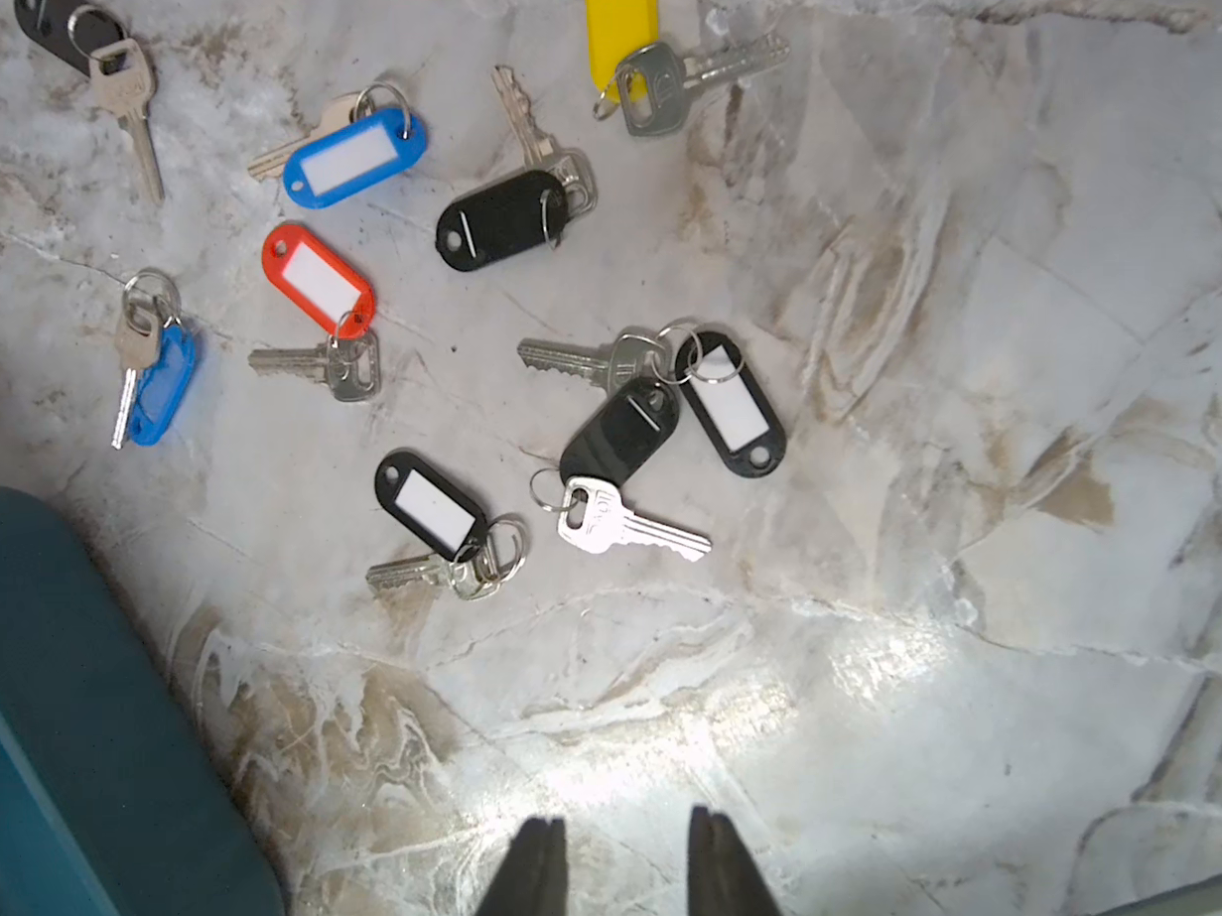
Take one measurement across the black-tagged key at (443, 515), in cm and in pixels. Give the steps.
Actual size ~ 4.7 cm
Edge pixels: (380, 463), (480, 546)
Size in pixels = sqrt((480 - 380)**2 + (546 - 463)**2) = 130 px
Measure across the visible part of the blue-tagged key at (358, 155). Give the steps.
Actual size ~ 5.0 cm
Edge pixels: (286, 192), (423, 123)
Size in pixels = sqrt((423 - 286)**2 + (192 - 123)**2) = 153 px
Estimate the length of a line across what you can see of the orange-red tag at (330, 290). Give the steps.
Actual size ~ 5.0 cm
Edge pixels: (267, 235), (369, 325)
Size in pixels = sqrt((369 - 267)**2 + (325 - 235)**2) = 136 px
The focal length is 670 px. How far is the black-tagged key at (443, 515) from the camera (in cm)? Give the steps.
Distance = focal length * actual size / size in pixels = 670 * 4.7 / 130 = 24.2 cm
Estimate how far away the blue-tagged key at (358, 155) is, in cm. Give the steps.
Distance = focal length * actual size / size in pixels = 670 * 5.0 / 153 = 21.9 cm
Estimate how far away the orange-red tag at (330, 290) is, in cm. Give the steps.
Distance = focal length * actual size / size in pixels = 670 * 5.0 / 136 = 24.6 cm
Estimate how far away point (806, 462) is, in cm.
21.7
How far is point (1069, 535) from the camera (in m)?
0.206
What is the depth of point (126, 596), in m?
0.274
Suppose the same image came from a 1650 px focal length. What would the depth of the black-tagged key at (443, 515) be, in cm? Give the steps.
Distance = focal length * actual size / size in pixels = 1650 * 4.7 / 130 = 59.7 cm
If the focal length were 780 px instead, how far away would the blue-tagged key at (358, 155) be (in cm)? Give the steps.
Distance = focal length * actual size / size in pixels = 780 * 5.0 / 153 = 25.5 cm
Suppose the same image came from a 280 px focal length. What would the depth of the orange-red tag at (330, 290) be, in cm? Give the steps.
Distance = focal length * actual size / size in pixels = 280 * 5.0 / 136 = 10.3 cm
